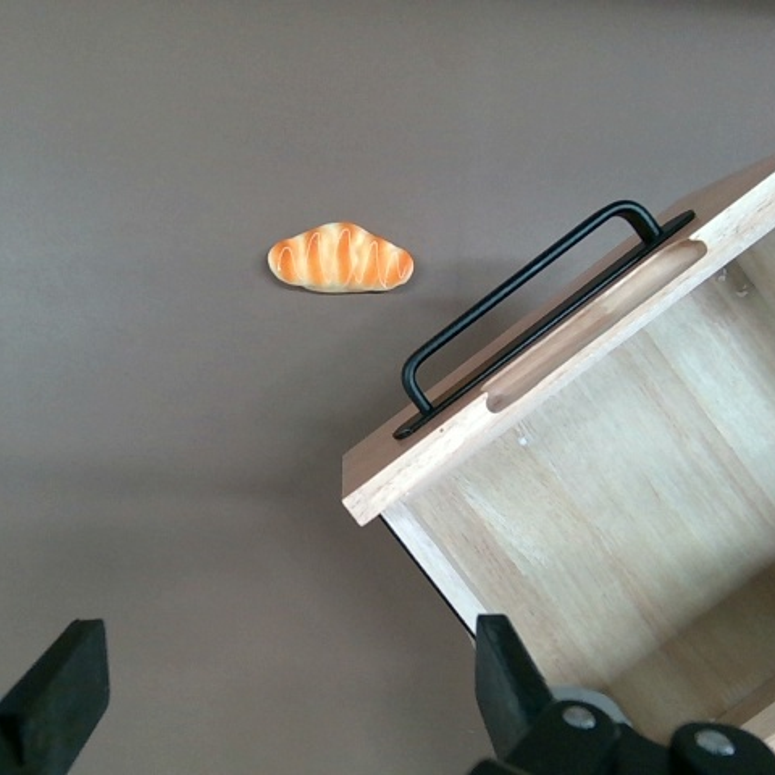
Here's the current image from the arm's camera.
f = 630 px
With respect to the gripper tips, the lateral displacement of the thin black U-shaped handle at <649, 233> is 189 mm to the right.
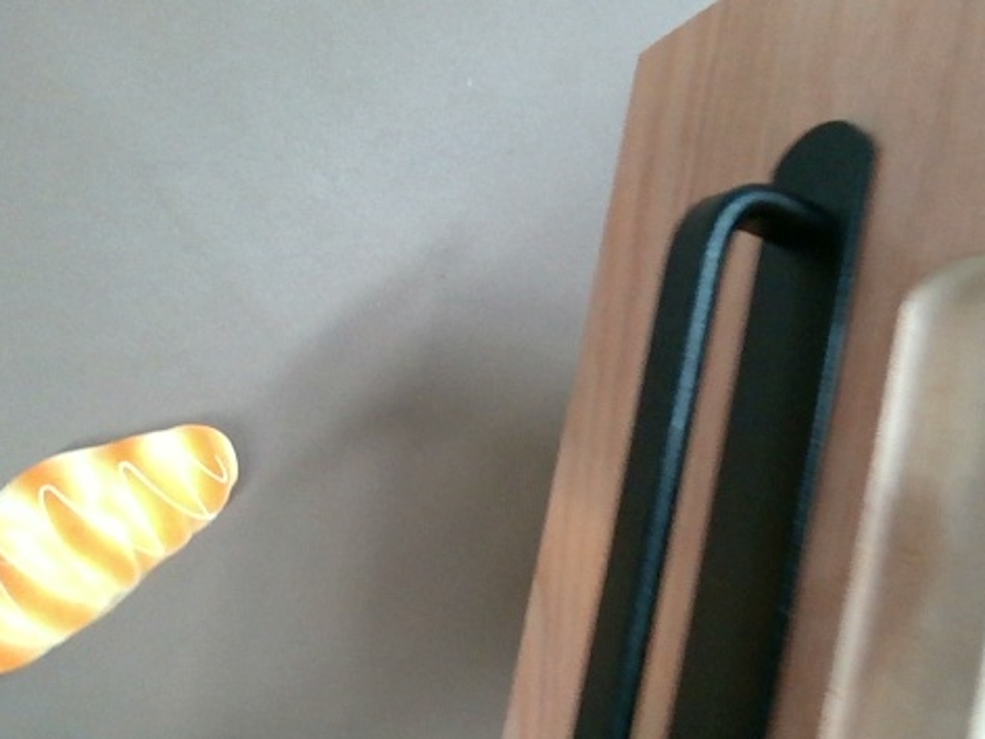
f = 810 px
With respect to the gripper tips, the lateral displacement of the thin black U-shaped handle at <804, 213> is 69 mm to the right.
